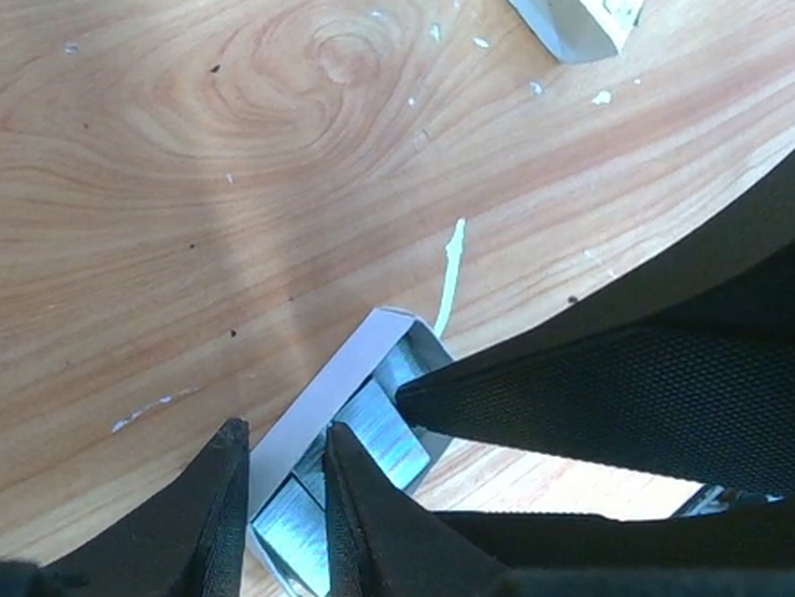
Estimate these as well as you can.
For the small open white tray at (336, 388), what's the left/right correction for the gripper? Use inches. Right by 0.4 inches
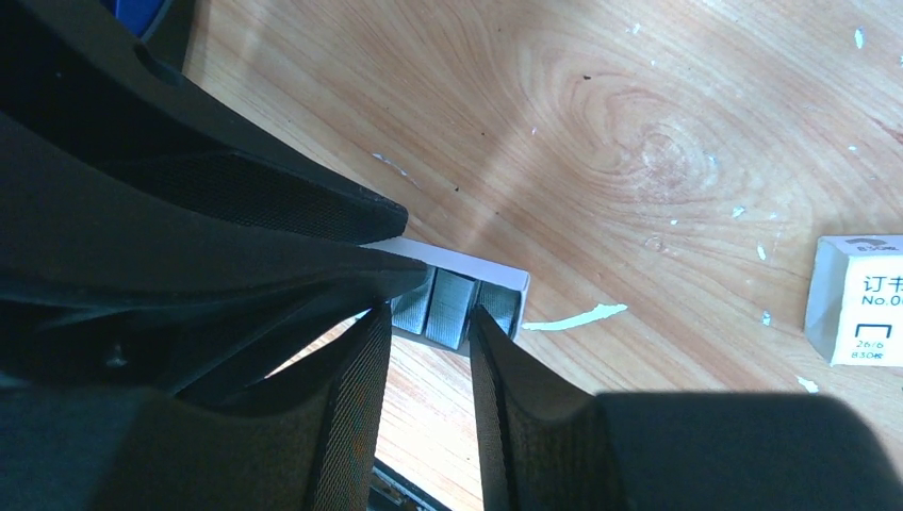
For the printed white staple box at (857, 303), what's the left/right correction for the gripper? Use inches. Right by 4.1 inches
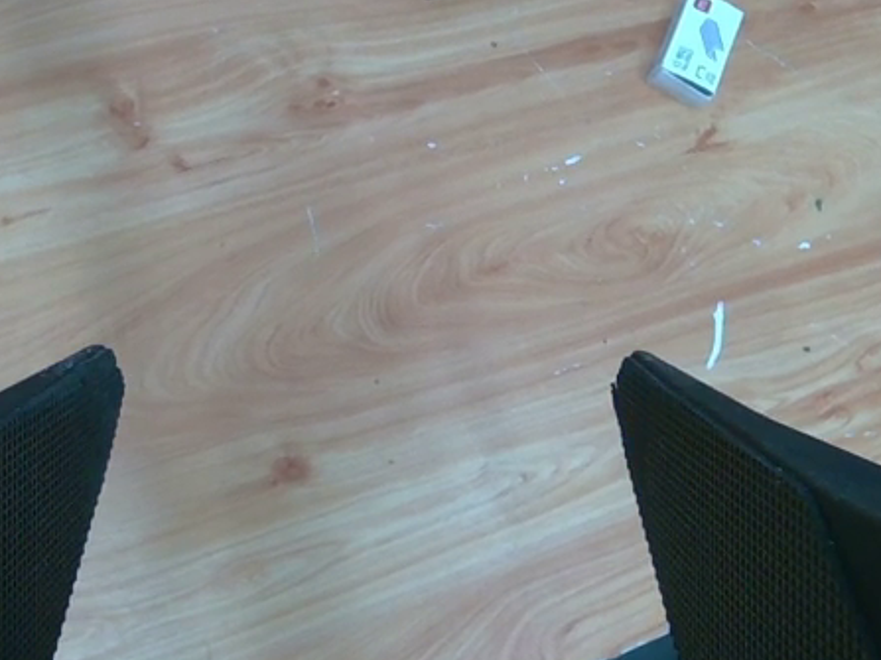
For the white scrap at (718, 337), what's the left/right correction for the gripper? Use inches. Right by 6.4 inches
